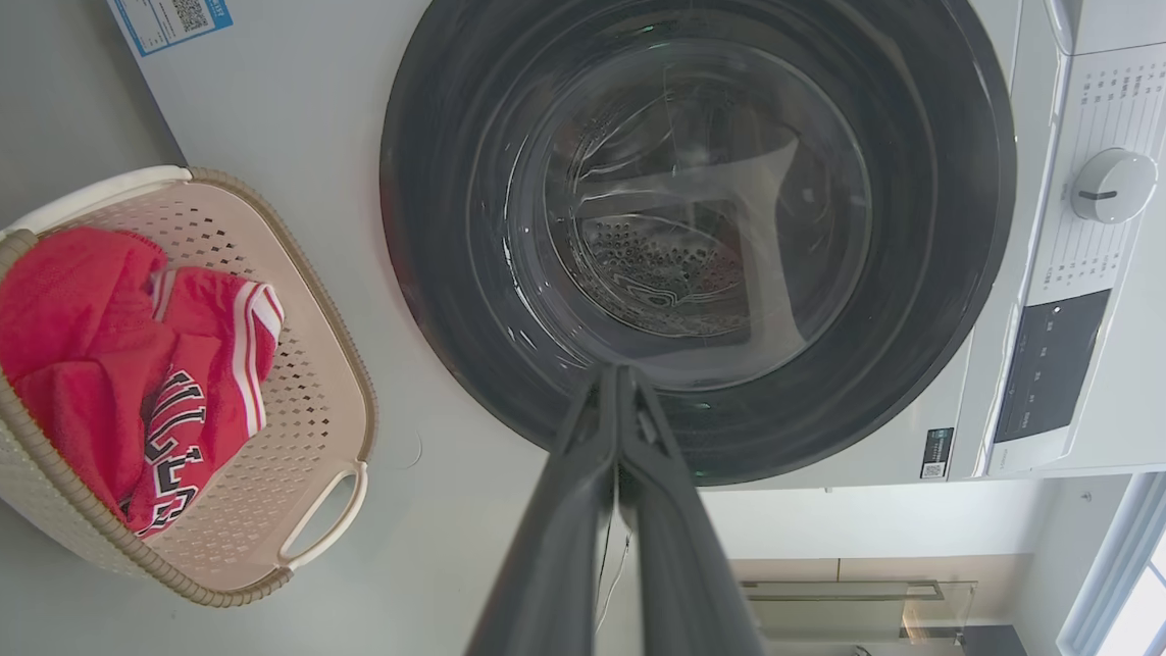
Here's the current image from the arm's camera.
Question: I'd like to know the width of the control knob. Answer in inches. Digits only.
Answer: 2.2

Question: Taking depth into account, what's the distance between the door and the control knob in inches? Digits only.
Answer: 11.8

